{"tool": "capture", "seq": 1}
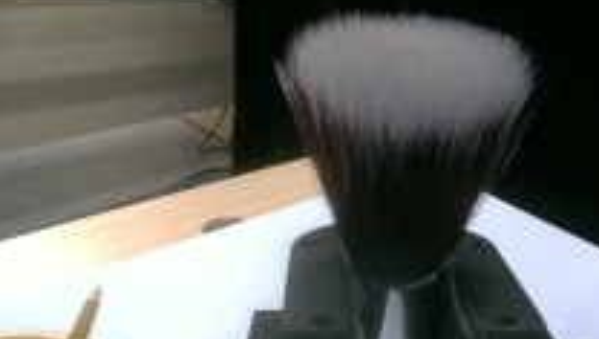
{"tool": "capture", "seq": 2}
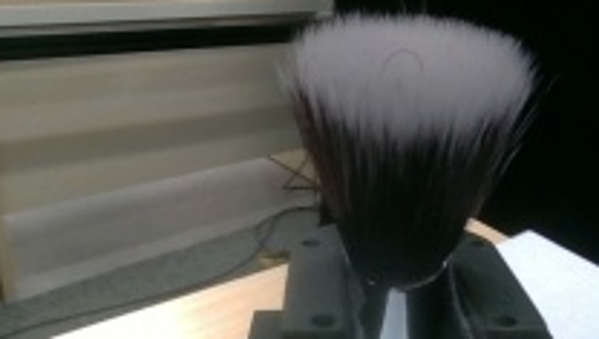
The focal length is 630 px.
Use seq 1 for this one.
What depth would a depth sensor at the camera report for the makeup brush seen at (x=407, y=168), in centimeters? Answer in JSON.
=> {"estimate_cm": 7.6}
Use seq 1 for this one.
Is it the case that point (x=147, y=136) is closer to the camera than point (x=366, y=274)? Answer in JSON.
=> {"estimate": false}
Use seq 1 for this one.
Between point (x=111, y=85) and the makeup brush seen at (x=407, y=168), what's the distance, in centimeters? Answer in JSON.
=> {"estimate_cm": 172.0}
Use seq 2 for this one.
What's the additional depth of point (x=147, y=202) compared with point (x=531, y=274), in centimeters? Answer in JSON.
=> {"estimate_cm": 137.9}
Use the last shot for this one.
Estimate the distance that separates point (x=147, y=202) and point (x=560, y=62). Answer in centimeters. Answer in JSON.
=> {"estimate_cm": 127.2}
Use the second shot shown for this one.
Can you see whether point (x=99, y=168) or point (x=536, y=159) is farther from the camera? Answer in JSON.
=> {"estimate": "point (x=99, y=168)"}
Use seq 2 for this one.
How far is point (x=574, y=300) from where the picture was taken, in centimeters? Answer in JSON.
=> {"estimate_cm": 55.4}
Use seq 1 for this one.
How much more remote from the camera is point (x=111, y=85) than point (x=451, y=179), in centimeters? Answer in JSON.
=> {"estimate_cm": 162.8}
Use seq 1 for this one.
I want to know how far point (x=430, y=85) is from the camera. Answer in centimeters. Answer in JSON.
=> {"estimate_cm": 7.7}
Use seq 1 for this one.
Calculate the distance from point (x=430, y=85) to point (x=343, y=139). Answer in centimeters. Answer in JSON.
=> {"estimate_cm": 1.3}
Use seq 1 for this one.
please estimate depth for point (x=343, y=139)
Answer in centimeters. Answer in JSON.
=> {"estimate_cm": 7.7}
